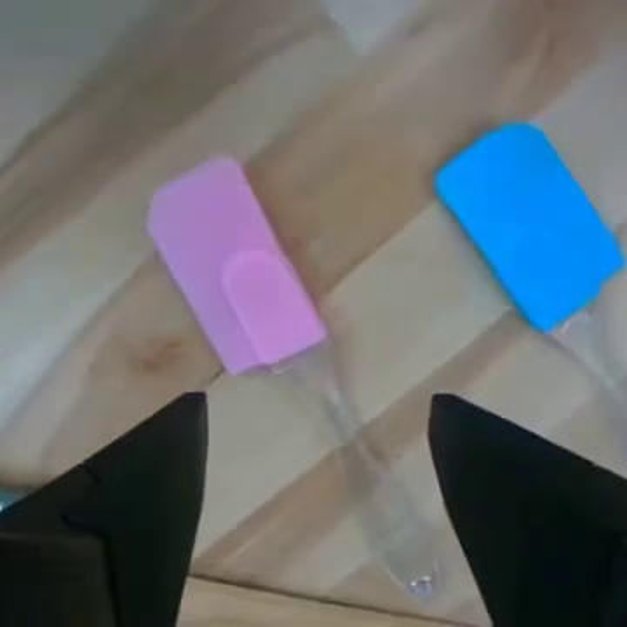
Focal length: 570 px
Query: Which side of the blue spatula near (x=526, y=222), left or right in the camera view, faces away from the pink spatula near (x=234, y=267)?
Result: right
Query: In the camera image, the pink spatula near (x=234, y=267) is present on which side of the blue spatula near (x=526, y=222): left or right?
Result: left
